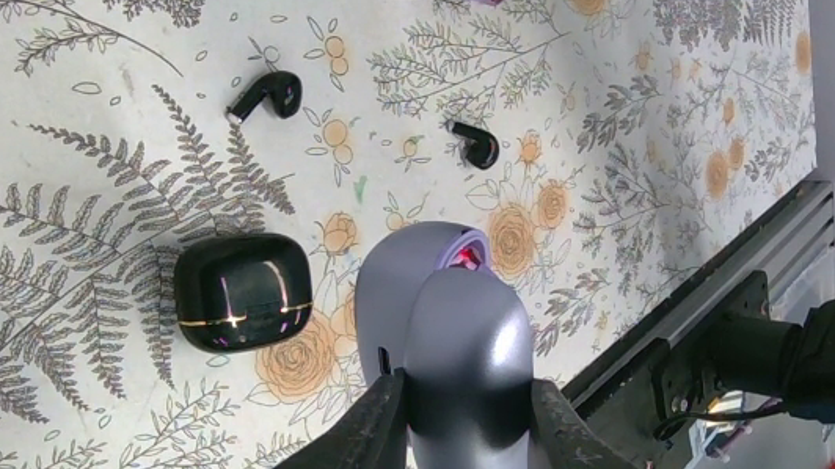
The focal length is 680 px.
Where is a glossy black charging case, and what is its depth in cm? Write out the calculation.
Pixel: (242, 275)
Edge pixels: (175, 299), (311, 286)
Size in the image = √((311 − 175)² + (299 − 286)²) = 137 px
Physical size ≈ 5.1 cm
Depth = focal length × physical size ÷ size in the image = 680 × 5.1 ÷ 137 = 25.3 cm
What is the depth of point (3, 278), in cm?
21.6
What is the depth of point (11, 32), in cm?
21.1
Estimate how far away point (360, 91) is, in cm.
30.5
